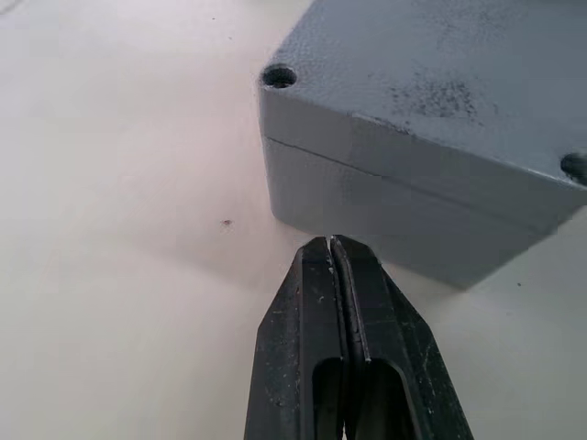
camera depth of the surface at x=408, y=324 ... 63 millimeters
camera depth of the surface at x=212, y=243 ... 135 millimeters
camera depth of the surface at x=507, y=243 ... 93 millimeters
camera depth of the surface at x=438, y=185 ... 86 millimeters
camera depth of the surface at x=470, y=36 ... 95 millimeters
